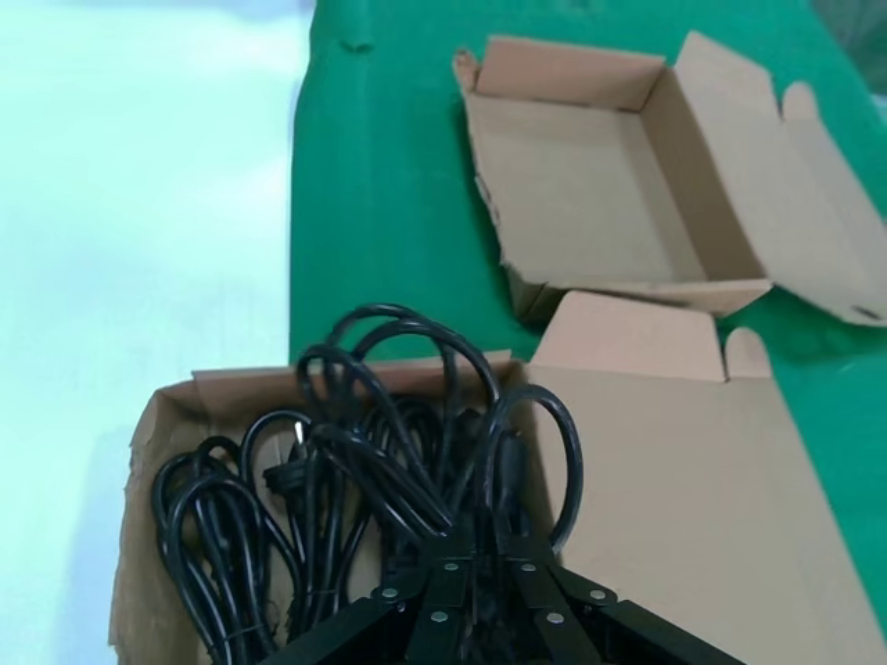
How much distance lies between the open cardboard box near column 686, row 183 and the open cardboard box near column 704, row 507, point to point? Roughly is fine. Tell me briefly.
Around 29 cm, point to point.
